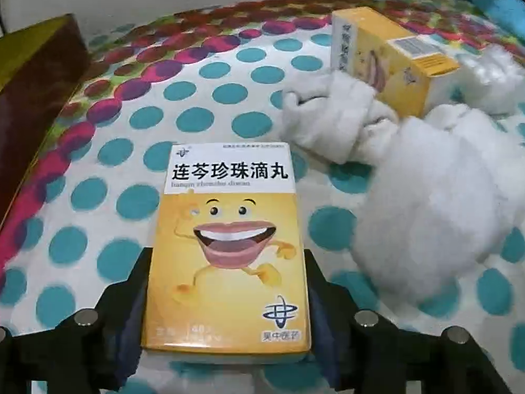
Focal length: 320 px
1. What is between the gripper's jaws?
A yellow and white box
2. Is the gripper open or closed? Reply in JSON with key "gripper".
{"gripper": "open"}
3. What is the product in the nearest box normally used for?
It is a medicine, taken to treat an ailment.
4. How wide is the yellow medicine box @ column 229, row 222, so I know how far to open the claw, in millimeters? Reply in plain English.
It measures about 51mm.
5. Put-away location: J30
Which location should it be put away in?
It should be put away in location J30.
